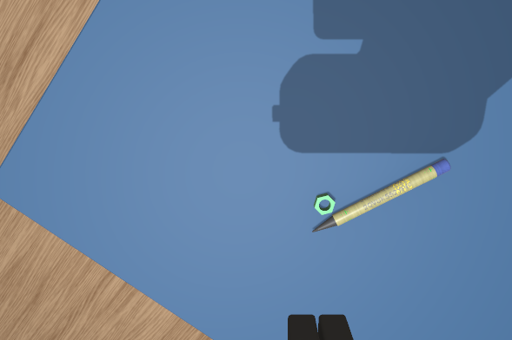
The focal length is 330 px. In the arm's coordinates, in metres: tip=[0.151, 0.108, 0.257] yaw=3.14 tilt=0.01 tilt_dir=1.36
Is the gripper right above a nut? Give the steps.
Nut: at (326, 209)
Where the gripper would land: (290, 186)
Error right in the image ≈ 0.032 m
Error up in the image ≈ -0.019 m
Image right, in the arm's axes = (cos(yaw), sin(yaw)) = (cos(3.14), sin(3.14)) = (-1.000, 0.002)
Image up, in the arm's axes = (-sin(yaw), cos(yaw)) = (-0.002, -1.000)
Move = error right × image right + error up × image up = 0.032 × (-1.000, 0.002) + (-0.019) × (-0.002, -1.000) = (-0.032, 0.019) m
Target = tip + move = (0.151, 0.108) + (-0.032, 0.019) = (0.119, 0.127) m
Distance to move = √((-0.032)² + 0.019²) = 0.037 m
Lined up (within 0.02 m)? 0.037 ≥ 0.02, so no
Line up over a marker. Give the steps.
Marker: at (386, 194)
Where the gripper would land: (290, 186)
Error right in the image ≈ 0.082 m
Error up in the image ≈ -0.004 m
Image right, in the arm's axes = (cos(yaw), sin(yaw)) = (cos(3.14), sin(3.14)) = (-1.000, 0.002)
Image up, in the arm's axes = (-sin(yaw), cos(yaw)) = (-0.002, -1.000)
Move = error right × image right + error up × image up = 0.082 × (-1.000, 0.002) + (-0.004) × (-0.002, -1.000) = (-0.082, 0.004) m
Target = tip + move = (0.151, 0.108) + (-0.082, 0.004) = (0.069, 0.112) m
Distance to move = √((-0.082)² + 0.004²) = 0.082 m
Lined up before moving (within 0.02 m)? 0.082 ≥ 0.02, so no
